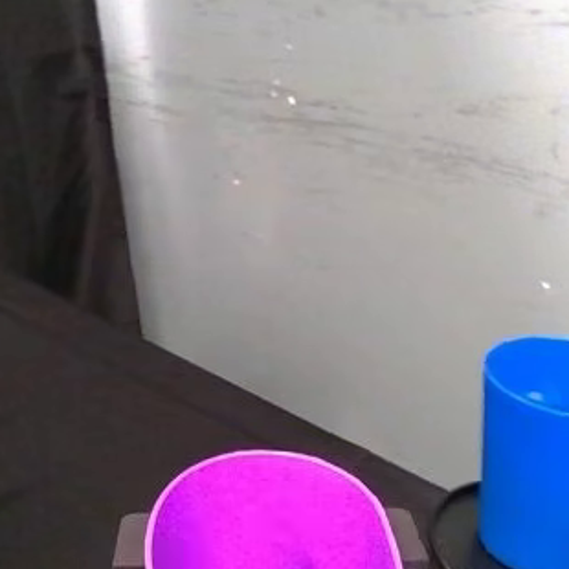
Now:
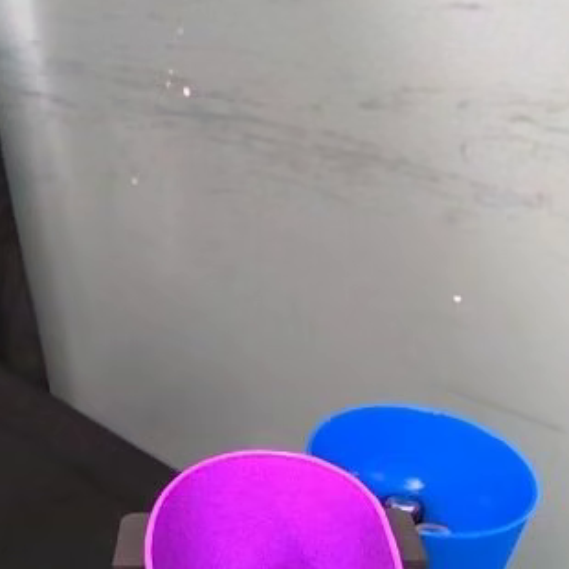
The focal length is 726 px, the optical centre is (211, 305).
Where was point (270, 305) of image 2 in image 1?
[364, 294]
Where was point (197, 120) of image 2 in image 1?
[300, 126]
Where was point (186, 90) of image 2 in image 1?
[291, 99]
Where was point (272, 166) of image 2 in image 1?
[372, 167]
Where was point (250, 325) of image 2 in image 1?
[344, 313]
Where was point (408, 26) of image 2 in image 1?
[505, 42]
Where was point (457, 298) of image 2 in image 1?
[545, 284]
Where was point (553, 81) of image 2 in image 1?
out of view
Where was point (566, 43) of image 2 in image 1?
out of view
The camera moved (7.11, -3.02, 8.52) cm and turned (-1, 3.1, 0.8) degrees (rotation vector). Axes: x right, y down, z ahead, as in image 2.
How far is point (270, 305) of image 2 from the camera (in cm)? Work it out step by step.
Same point in image 1: (364, 294)
Lens distortion: small
Without the rotation = (364, 294) rotated by (1, -3.1, -0.8) degrees = (323, 280)
Shift in x = 323 - 270 = 53 px
Pixels from centre = 323 - 211 = 112 px
Depth = (focal length × move right - pixels from centre × move ahead) / shift = (726 × 7.11 - 112 × 8.52) / 53 = (5161.86 - 954.24) / 53 = 4207.62 / 53 = 79.4 cm
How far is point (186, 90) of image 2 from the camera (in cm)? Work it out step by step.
Same point in image 1: (291, 99)
Lens distortion: small
Without the rotation = (291, 99) rotated by (1, -3.1, -0.8) degrees = (249, 85)
Shift in x = 249 - 186 = 63 px
Pixels from centre = 249 - 211 = 38 px
Depth = (focal length × move right - pixels from centre × move ahead) / shift = (726 × 7.11 - 38 × 8.52) / 63 = (5161.86 - 323.76) / 63 = 4838.1 / 63 = 76.8 cm
